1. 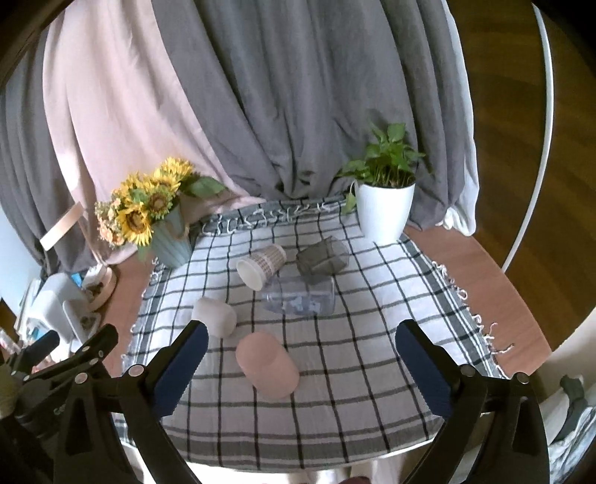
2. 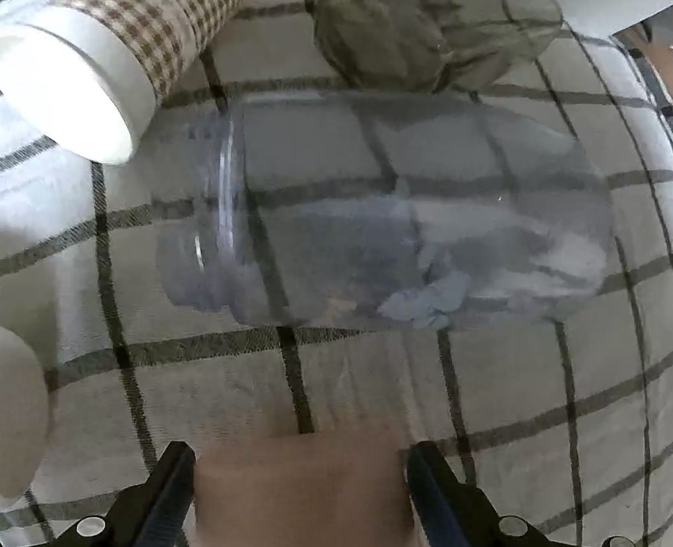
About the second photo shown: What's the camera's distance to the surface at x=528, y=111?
Looks like 0.180 metres.

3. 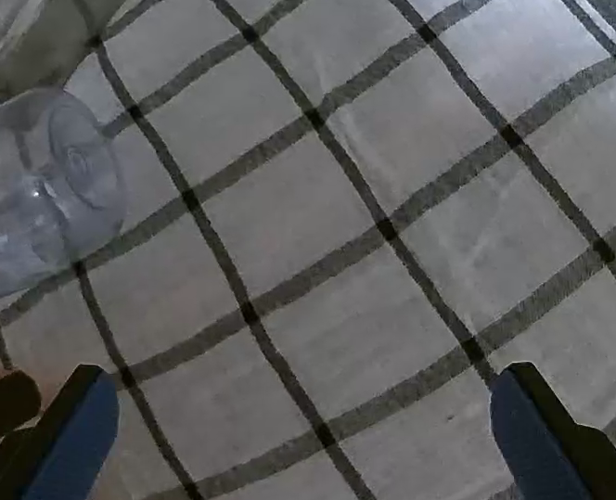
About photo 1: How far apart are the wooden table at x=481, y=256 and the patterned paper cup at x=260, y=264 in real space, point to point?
Approximately 0.537 metres.

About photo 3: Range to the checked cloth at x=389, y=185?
Around 0.208 metres.

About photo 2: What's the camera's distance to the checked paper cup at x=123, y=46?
That's 0.093 metres.

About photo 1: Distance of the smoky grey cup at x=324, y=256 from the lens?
Its depth is about 0.454 metres.

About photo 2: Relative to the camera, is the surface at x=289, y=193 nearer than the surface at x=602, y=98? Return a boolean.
true

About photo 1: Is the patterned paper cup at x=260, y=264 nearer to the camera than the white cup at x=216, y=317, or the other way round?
That's the white cup.

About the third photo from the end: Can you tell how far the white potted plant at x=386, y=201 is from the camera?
The white potted plant at x=386, y=201 sits about 0.444 metres away.

